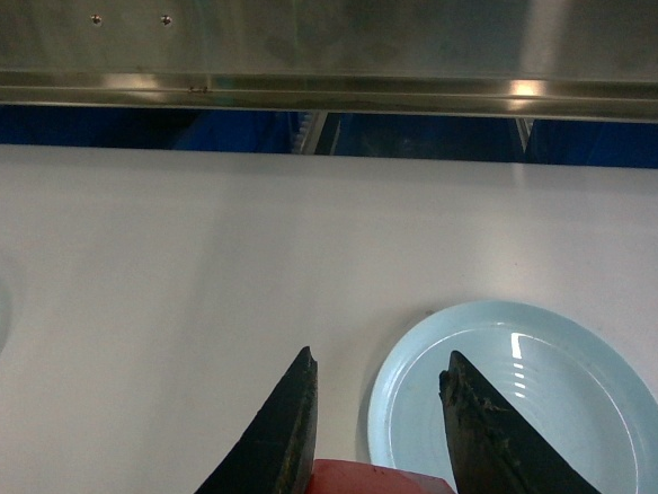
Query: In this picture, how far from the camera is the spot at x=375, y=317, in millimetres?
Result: Somewhere near 348 mm.
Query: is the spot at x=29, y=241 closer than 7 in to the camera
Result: no
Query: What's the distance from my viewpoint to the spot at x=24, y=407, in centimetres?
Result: Close to 32.4 cm.
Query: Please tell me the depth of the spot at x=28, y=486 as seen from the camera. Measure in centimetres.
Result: The depth is 29.1 cm.
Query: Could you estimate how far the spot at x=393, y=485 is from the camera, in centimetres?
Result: Roughly 7.7 cm.
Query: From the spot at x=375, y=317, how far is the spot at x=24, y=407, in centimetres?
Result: roughly 26.6 cm
